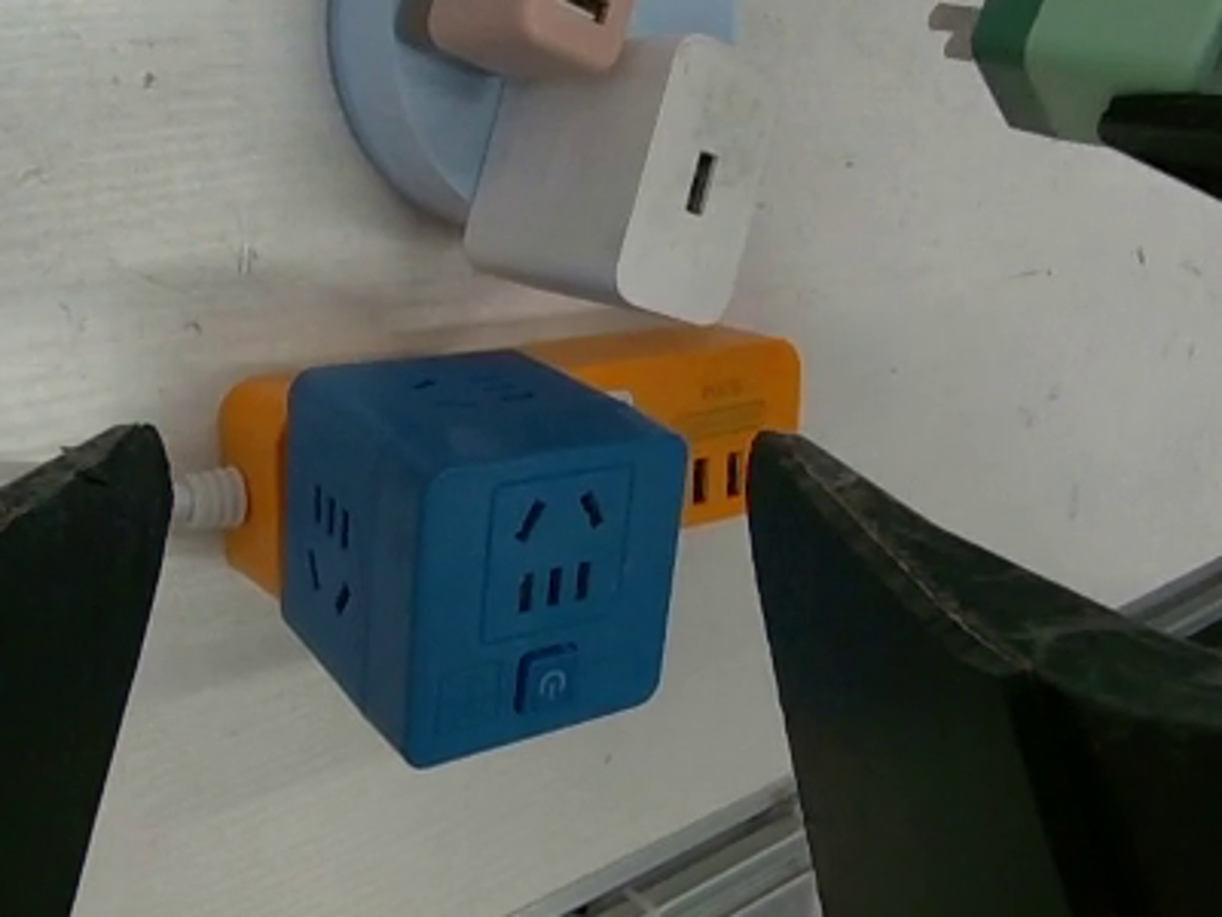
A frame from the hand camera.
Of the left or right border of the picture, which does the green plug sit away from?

left

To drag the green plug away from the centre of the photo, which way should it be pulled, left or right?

right

